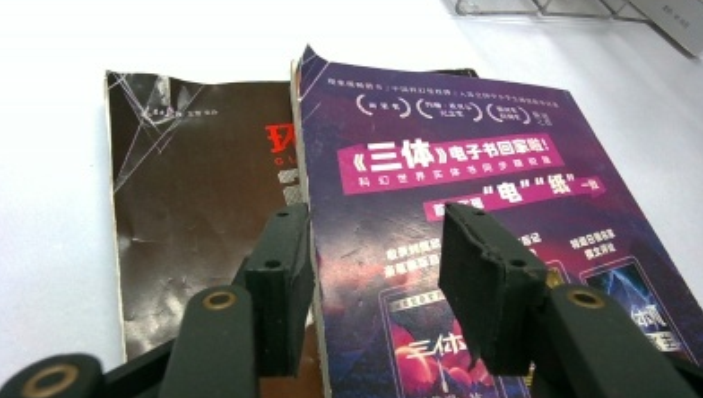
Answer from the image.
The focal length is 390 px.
straight-line distance point 623,20 to point 581,99 (centimeters):
14
straight-line distance point 693,307 to point 147,205 (centimeters):
24
straight-line distance point 626,181 to point 653,327 (centimeters):
10
